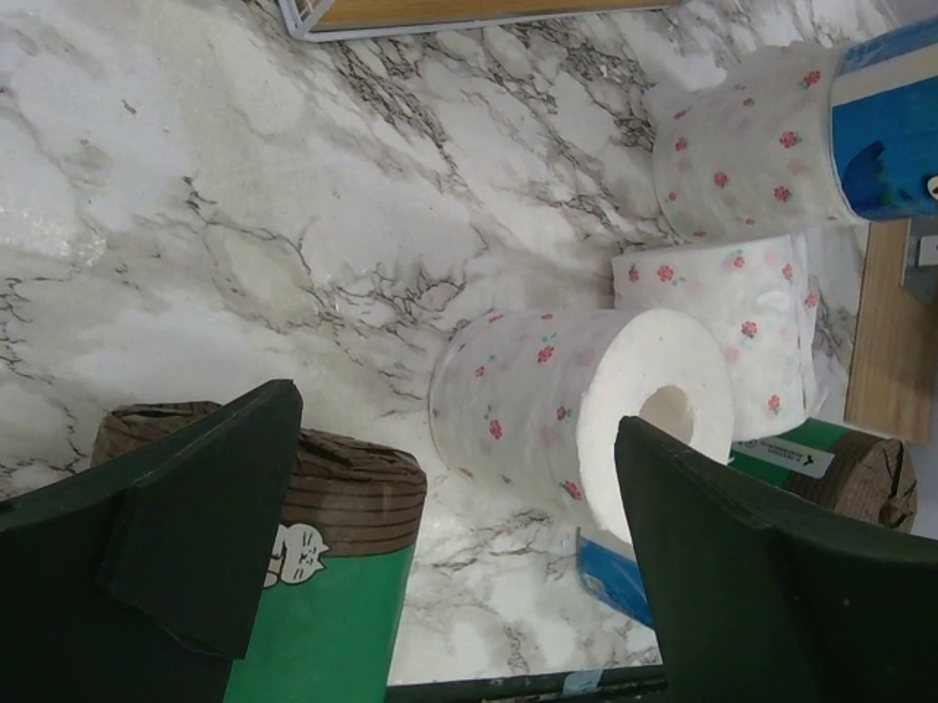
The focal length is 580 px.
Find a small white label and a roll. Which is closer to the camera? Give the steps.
Small white label: at (796, 457), depth ≈ 39.5 cm
Roll: at (532, 388), depth ≈ 25.1 cm
Depths: 25.1 < 39.5
Answer: roll
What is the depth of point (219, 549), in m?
0.11
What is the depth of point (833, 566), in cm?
5.9
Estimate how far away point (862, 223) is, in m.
0.36
